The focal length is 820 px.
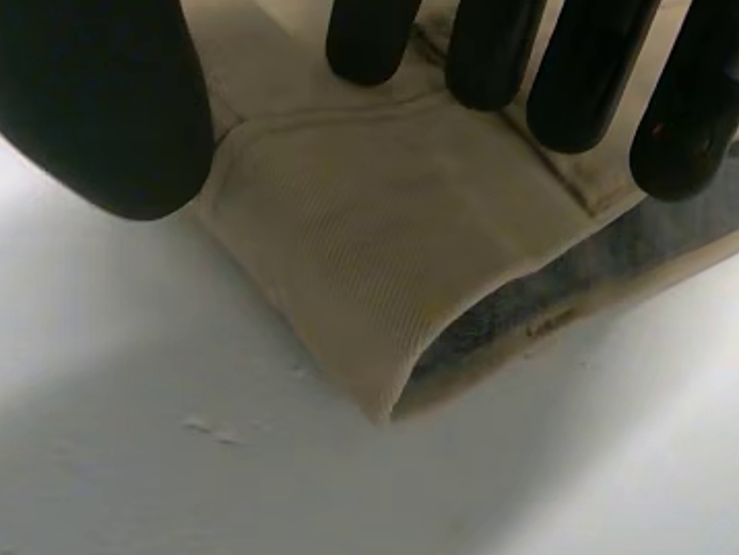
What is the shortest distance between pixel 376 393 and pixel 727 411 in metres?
0.071

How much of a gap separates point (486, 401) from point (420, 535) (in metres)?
0.025

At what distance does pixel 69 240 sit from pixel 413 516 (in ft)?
0.212

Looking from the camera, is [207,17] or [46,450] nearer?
[46,450]

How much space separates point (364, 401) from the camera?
0.378ft

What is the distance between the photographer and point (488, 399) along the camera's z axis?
132 mm

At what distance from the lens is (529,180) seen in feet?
0.455

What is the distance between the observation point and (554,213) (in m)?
0.136

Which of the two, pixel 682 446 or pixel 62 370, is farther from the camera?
pixel 682 446

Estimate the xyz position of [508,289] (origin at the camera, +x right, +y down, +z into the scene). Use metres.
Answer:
(0.024, 0.002, 0.140)

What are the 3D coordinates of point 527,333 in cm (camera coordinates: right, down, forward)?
(2.7, 0.9, 13.9)

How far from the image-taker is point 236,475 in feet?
0.371

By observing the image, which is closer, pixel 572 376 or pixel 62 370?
pixel 62 370

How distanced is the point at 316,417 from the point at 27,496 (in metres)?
0.038

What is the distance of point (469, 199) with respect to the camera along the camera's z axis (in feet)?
0.427

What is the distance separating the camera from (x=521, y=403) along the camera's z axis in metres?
0.133

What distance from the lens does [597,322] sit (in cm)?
14.8

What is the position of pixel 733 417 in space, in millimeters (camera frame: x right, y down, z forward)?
(65, 25, 145)

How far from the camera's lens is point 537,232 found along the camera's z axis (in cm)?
13.2

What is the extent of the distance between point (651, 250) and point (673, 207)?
1.5cm

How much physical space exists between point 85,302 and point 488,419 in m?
0.063
